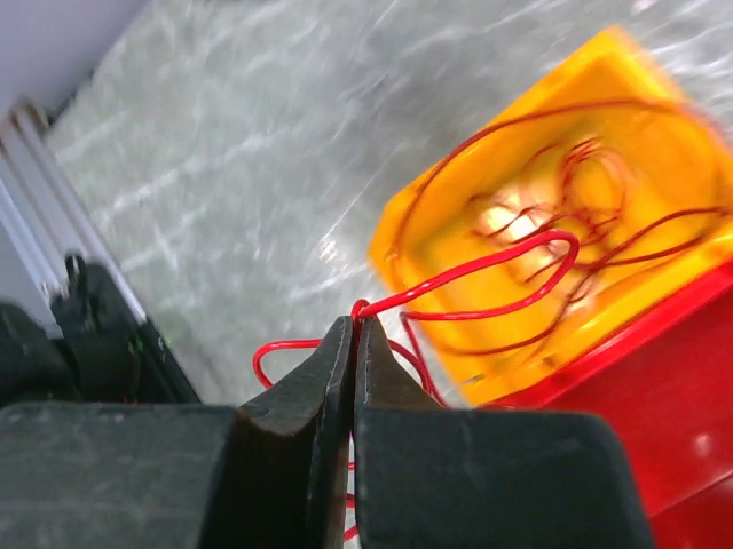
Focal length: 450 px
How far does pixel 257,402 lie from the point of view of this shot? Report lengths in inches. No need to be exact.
around 3 inches
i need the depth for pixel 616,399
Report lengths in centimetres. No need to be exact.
around 27 centimetres
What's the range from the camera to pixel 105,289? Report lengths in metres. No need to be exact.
around 0.41 metres
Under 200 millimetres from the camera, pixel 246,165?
no
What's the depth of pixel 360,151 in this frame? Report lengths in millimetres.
around 341 millimetres
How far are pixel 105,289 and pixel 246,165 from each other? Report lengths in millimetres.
around 177 millimetres
